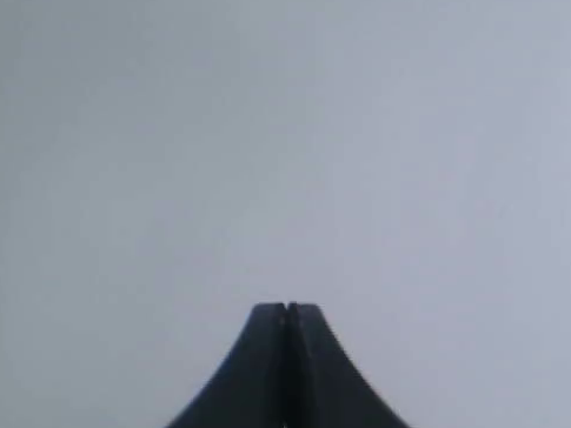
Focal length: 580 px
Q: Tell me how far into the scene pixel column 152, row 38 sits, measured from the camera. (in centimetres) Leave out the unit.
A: 43.2
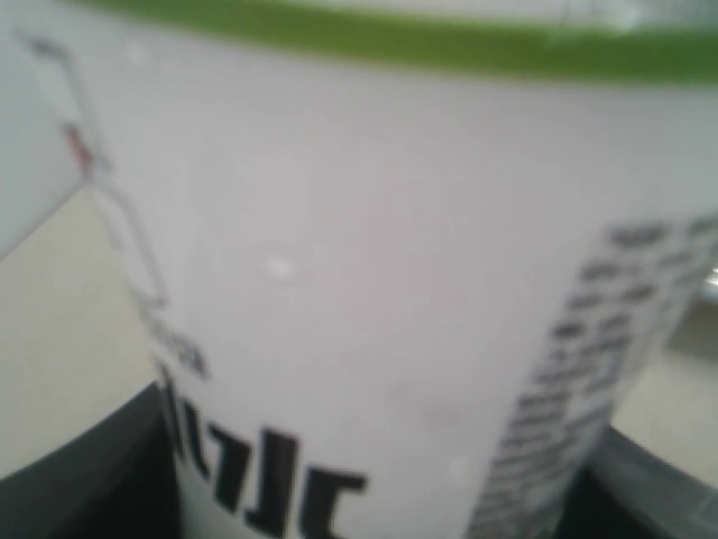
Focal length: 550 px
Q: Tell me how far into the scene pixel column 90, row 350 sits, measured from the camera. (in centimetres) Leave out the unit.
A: 23.7
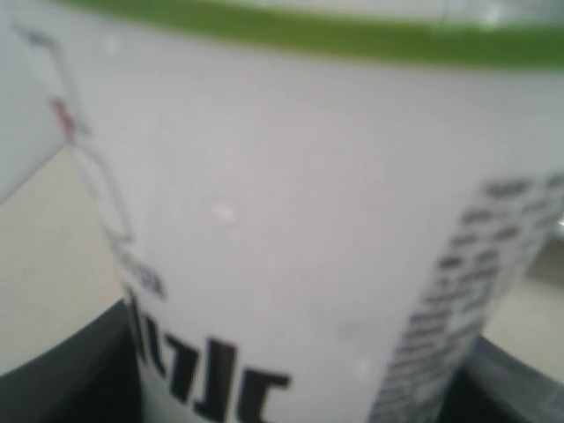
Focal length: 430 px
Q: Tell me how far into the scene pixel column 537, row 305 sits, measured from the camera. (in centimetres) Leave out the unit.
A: 15.4
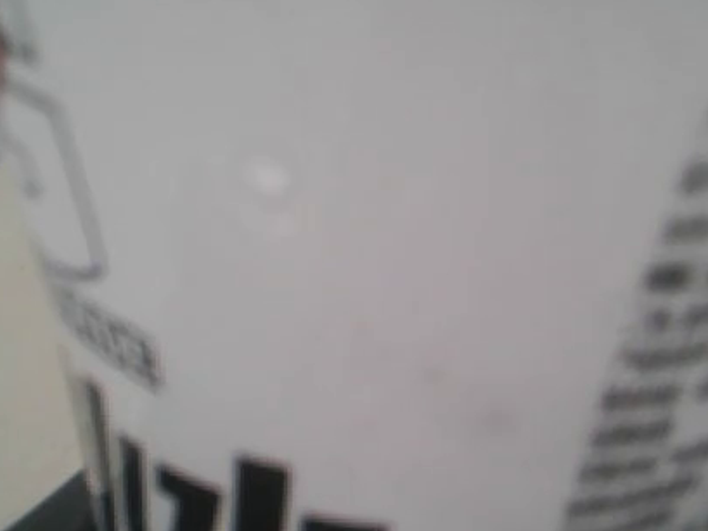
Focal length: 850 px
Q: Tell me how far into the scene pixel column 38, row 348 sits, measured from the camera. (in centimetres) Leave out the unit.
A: 26.9
